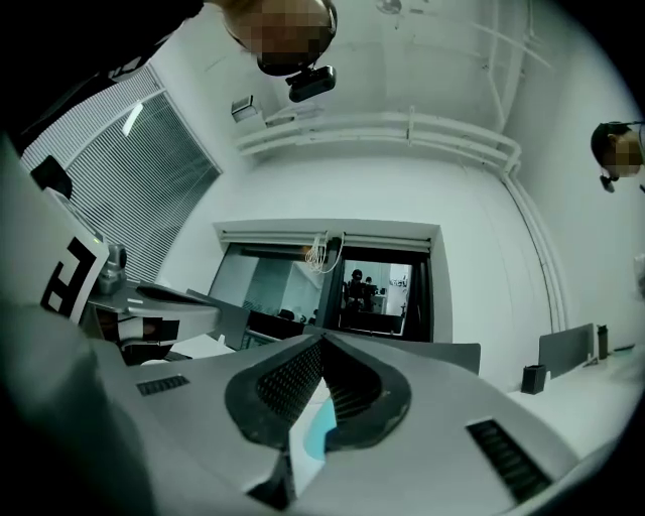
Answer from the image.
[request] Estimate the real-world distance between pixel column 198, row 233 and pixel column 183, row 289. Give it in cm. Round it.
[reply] about 60 cm
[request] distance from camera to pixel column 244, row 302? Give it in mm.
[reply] about 1414 mm
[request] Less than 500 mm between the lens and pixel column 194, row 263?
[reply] nope
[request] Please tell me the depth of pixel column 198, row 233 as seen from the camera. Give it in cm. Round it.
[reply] about 132 cm
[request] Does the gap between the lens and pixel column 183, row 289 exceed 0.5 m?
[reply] yep
